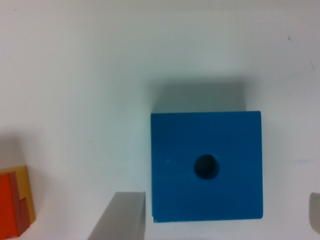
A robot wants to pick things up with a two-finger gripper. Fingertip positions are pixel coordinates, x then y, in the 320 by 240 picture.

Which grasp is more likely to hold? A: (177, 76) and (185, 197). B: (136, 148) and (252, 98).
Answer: B

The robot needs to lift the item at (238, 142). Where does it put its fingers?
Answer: [[135, 163], [263, 160]]

